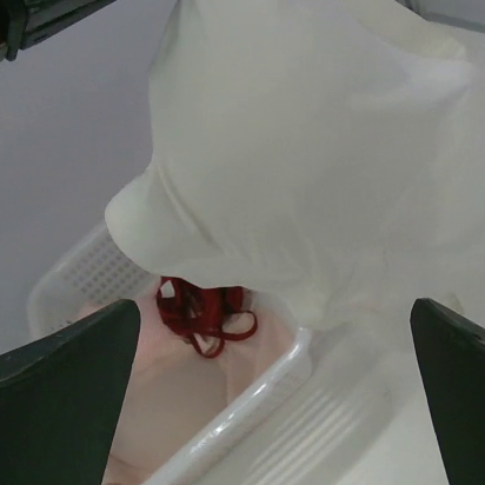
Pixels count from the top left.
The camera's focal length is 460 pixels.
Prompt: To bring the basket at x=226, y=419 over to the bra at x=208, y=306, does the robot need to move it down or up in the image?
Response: up

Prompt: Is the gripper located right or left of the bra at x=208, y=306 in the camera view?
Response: right

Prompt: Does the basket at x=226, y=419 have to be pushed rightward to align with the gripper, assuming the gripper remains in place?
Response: yes

